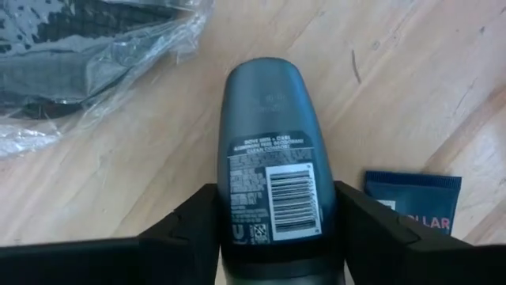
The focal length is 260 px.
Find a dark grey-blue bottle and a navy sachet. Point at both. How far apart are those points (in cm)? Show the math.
Dark grey-blue bottle: at (273, 159), depth ≈ 8.1 cm
Navy sachet: at (411, 199), depth ≈ 11.2 cm
Difference across the image ≈ 6.6 cm
Depth difference = 11.2 - 8.1 = 3.1 cm
Straight-line distance = √(difference across the image² + depth difference²) = √(6.6² + 3.1²) = 7.3 cm
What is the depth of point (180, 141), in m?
0.10
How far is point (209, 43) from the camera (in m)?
0.10
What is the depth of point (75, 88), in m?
0.09
